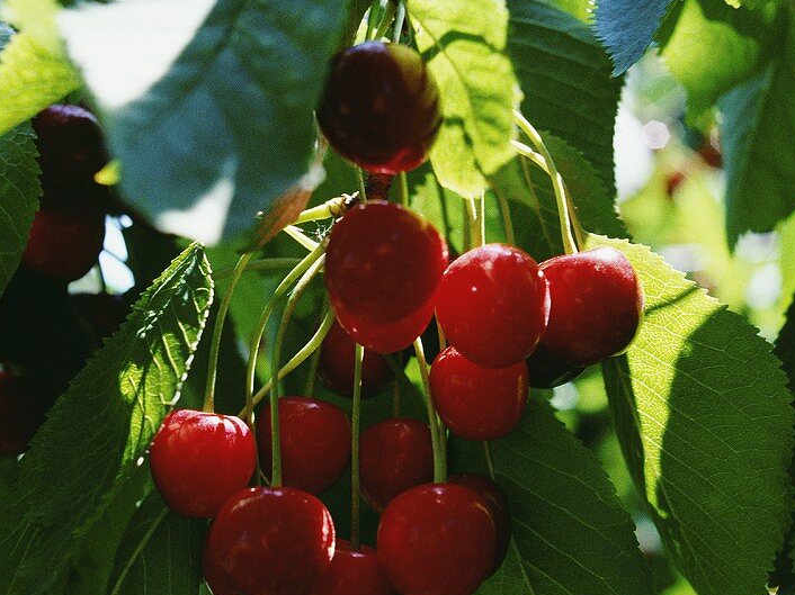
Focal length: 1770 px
object width the cherry in background at (380, 108) (inches)	0.9
lens-to-cherry stem at (356, 449) distance (inches)	13.8
